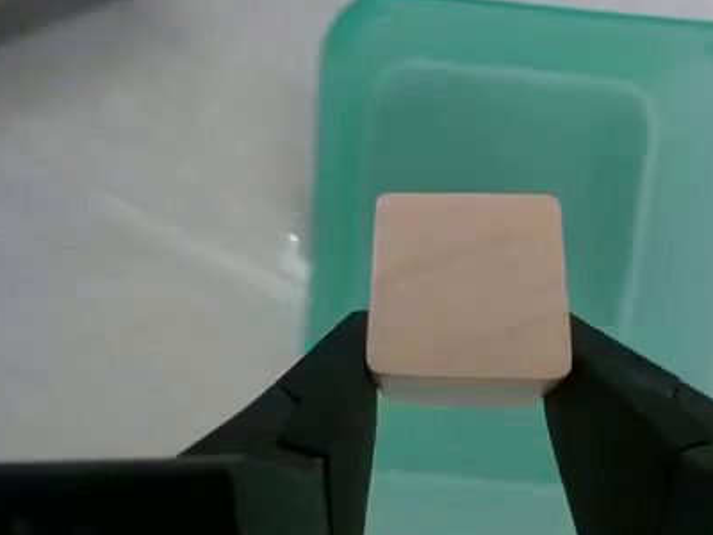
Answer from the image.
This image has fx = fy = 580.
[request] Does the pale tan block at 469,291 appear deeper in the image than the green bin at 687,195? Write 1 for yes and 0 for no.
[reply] 0
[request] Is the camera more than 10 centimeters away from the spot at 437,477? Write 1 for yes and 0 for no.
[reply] 1
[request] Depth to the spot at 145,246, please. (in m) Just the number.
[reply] 0.240
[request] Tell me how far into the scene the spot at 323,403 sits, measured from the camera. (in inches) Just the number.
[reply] 2.8
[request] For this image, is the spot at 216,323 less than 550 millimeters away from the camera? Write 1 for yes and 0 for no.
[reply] 1
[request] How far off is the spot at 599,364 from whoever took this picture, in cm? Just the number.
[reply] 7.8
